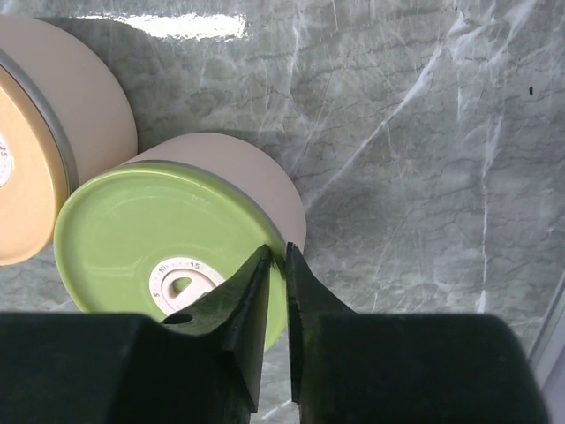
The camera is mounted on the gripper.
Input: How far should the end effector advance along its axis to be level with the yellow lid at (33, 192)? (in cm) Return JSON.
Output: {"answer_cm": 2.2}
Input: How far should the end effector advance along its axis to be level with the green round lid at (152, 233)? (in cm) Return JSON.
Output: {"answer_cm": 1.0}
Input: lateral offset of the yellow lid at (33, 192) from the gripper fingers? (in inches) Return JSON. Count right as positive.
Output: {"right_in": -4.3}
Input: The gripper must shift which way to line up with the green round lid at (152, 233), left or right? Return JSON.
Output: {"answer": "left"}
